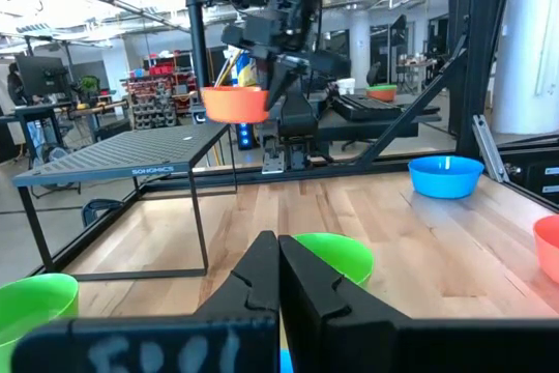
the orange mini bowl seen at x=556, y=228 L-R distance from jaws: right 13 in
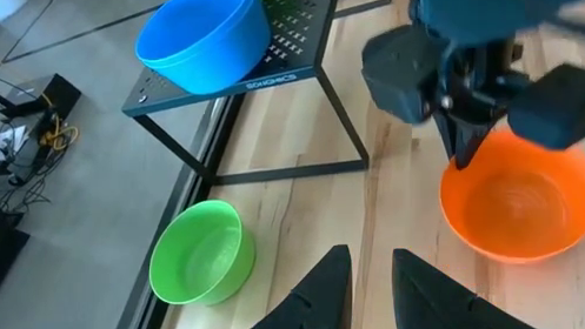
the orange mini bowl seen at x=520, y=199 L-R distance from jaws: right 6 in
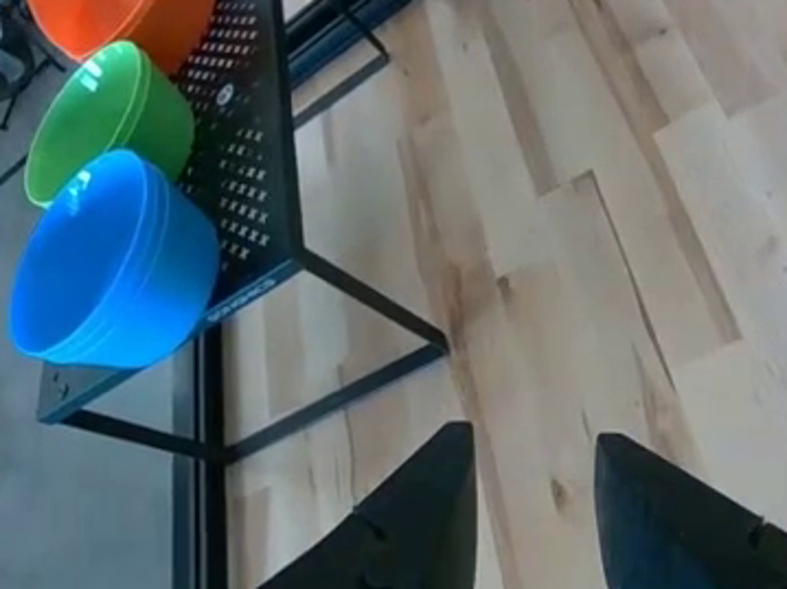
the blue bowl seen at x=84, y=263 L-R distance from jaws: left 10 in
